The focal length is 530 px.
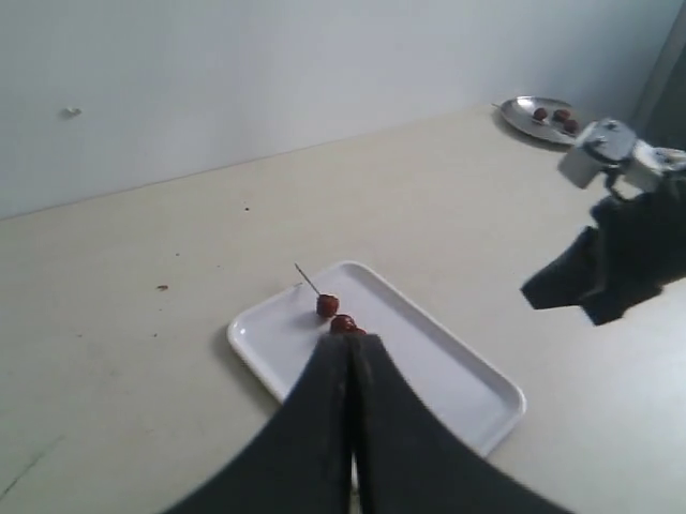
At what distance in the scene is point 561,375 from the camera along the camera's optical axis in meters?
0.542

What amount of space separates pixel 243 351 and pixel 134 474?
13.9 centimetres

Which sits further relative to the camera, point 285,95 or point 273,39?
point 285,95

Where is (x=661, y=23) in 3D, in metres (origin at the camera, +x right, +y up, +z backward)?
(0.768, 0.503, -1.275)

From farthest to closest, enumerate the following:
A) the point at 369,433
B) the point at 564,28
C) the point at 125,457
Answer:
the point at 564,28, the point at 125,457, the point at 369,433

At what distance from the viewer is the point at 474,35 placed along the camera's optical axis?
3.056 feet

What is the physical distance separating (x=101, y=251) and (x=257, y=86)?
0.304m

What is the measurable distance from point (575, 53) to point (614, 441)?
2.974ft

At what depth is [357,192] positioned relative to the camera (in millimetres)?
771

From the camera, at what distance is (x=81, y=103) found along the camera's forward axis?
0.621 m

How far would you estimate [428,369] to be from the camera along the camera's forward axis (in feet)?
1.738

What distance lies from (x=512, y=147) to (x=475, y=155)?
0.283 feet

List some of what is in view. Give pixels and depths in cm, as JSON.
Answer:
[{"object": "small silver plate", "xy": [541, 112], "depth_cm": 104.9}, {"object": "tray", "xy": [429, 353], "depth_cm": 54.6}]

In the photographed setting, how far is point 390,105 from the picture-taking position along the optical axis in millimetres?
914

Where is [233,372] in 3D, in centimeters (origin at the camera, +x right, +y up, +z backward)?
(-10.3, -13.3, -50.6)

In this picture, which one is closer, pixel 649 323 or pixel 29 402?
pixel 29 402

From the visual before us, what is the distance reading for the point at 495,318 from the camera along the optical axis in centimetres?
59.6

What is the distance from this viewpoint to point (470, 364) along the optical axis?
0.540m
